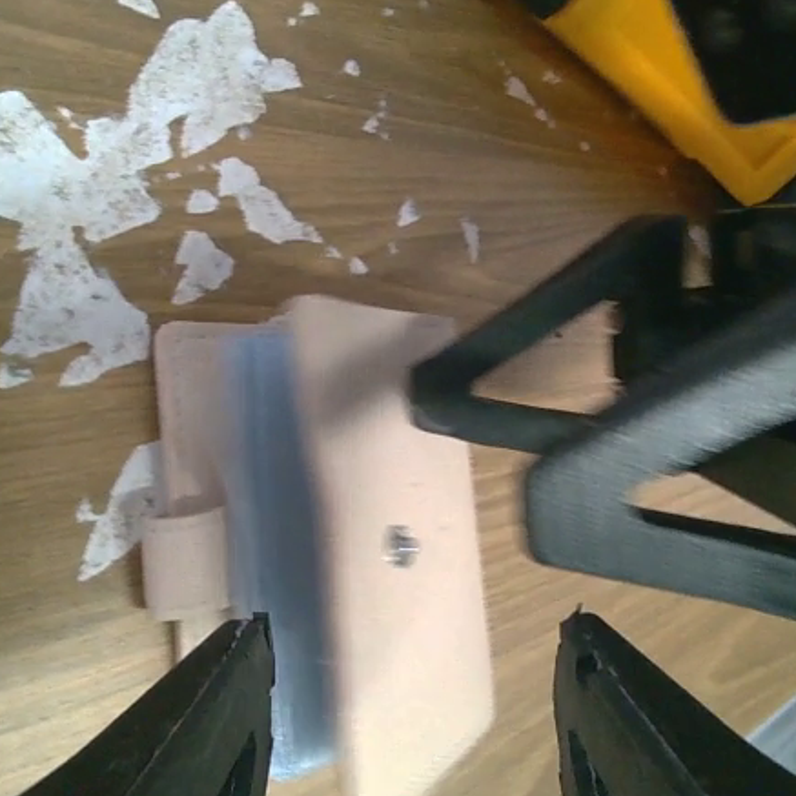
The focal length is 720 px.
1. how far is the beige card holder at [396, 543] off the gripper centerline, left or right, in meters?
0.003 m to the left.
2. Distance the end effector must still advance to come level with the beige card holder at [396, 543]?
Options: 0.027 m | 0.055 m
0.055 m
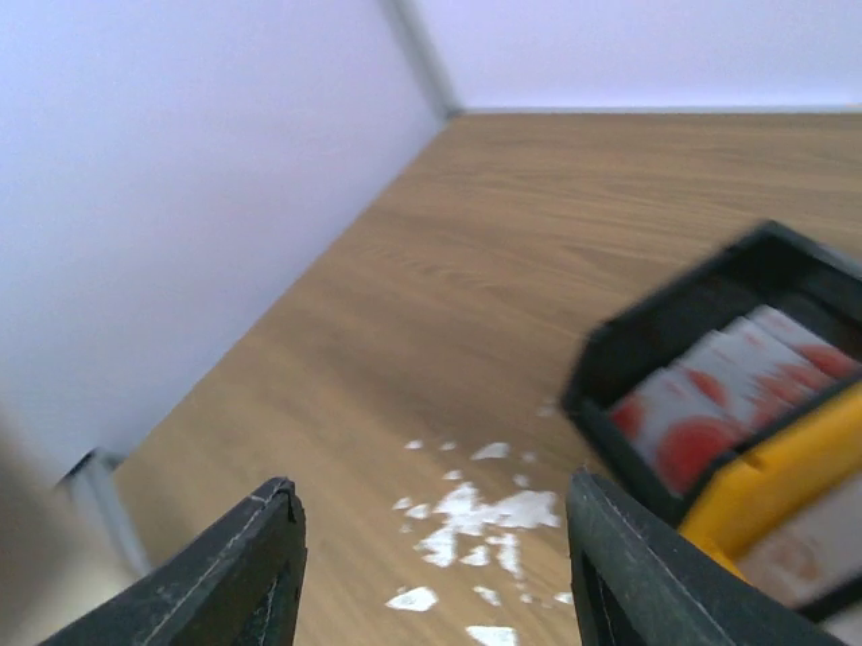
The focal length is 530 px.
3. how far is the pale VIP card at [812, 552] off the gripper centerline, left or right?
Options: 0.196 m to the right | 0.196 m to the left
0.196 m to the right
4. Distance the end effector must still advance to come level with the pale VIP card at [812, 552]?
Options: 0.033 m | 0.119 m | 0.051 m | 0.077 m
0.119 m
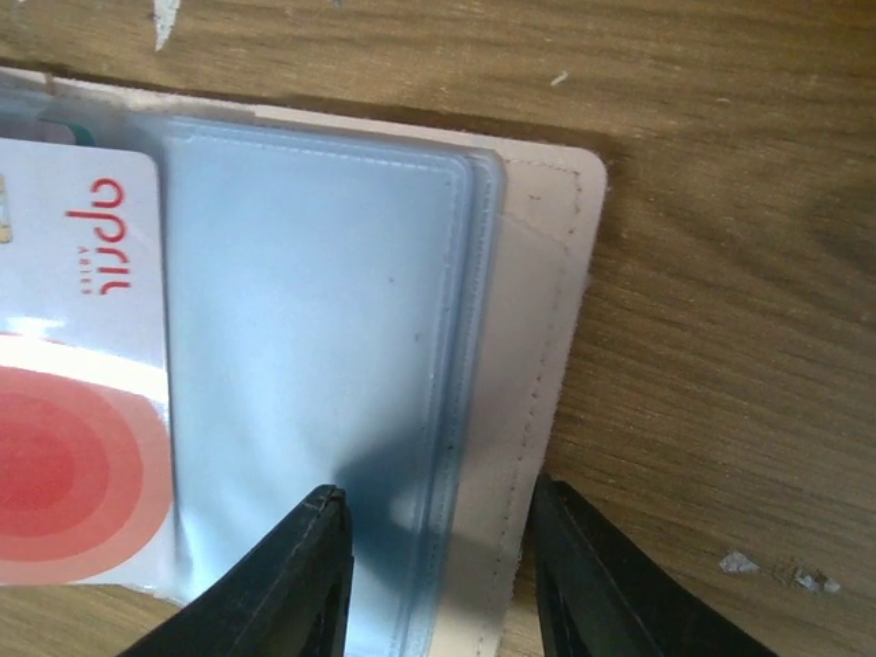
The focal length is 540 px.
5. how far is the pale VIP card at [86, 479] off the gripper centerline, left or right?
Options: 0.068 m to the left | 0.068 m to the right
0.068 m to the left
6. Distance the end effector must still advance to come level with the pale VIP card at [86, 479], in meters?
0.007 m.
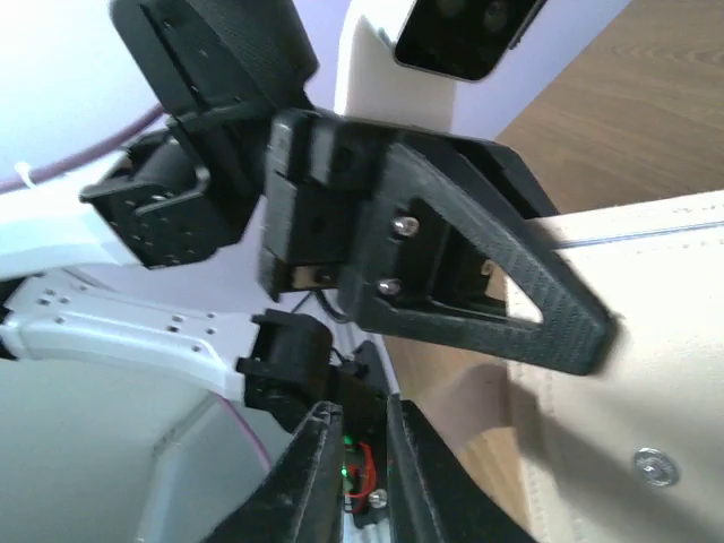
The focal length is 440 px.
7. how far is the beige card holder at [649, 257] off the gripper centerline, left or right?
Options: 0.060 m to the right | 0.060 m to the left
0.060 m to the right
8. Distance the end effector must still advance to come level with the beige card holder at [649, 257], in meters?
0.013 m.
